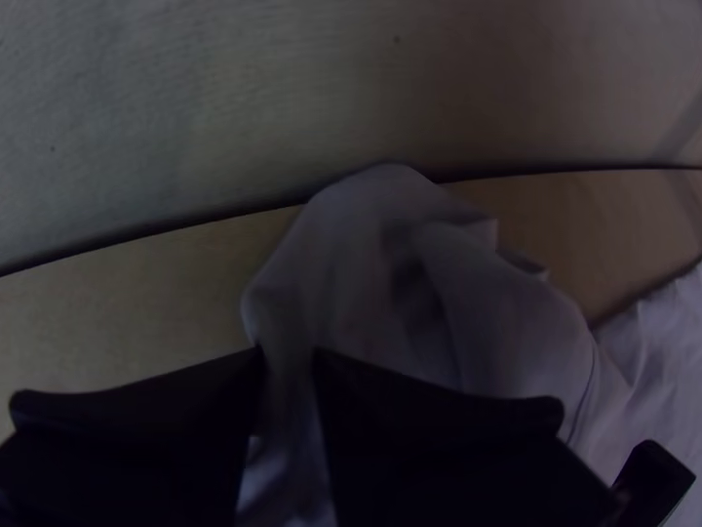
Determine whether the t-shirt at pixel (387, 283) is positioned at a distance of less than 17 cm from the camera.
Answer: yep
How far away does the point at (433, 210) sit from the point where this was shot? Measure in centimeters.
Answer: 14.5 cm
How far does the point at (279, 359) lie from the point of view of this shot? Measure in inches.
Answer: 4.2 in
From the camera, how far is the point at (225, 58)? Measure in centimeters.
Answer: 9.3 cm
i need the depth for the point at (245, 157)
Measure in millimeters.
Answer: 140 mm
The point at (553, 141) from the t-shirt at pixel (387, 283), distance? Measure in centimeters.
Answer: 16.4 cm
